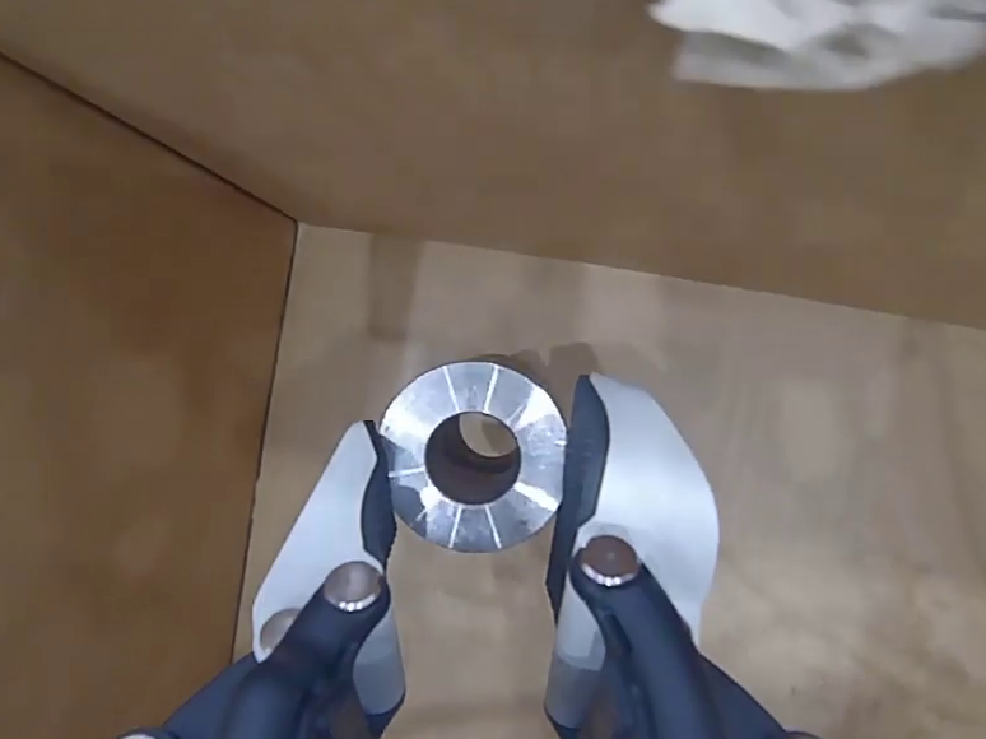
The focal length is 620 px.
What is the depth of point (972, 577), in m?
0.175
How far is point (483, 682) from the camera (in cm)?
19.9
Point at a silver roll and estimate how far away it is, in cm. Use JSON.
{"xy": [446, 496], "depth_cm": 11.7}
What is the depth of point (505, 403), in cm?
11.7
